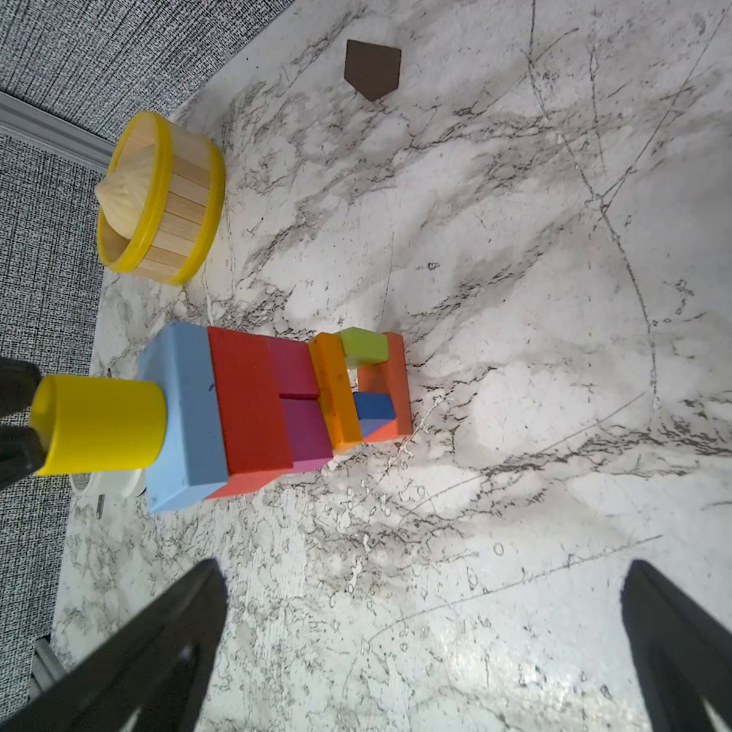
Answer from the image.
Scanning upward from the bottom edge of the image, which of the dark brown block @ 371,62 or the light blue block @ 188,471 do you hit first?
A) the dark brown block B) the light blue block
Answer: B)
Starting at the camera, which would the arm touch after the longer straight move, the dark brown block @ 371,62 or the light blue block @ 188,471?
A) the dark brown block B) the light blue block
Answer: A)
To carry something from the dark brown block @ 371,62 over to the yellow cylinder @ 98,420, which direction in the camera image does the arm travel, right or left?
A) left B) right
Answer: A)
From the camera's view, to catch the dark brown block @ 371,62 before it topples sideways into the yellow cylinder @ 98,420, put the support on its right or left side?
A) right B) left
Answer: B)
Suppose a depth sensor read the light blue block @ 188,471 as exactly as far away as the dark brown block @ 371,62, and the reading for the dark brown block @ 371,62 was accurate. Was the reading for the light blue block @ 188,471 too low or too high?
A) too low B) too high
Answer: B)
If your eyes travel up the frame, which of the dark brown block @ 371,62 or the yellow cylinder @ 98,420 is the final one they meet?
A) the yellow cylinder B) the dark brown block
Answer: B)
